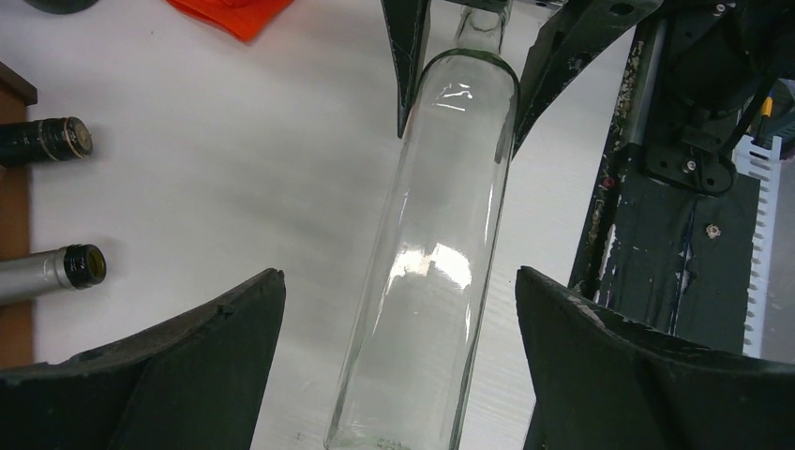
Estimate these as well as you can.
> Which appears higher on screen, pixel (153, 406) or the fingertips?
the fingertips
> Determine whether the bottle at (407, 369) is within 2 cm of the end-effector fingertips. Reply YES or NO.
NO
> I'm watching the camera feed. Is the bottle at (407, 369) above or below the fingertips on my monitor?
below
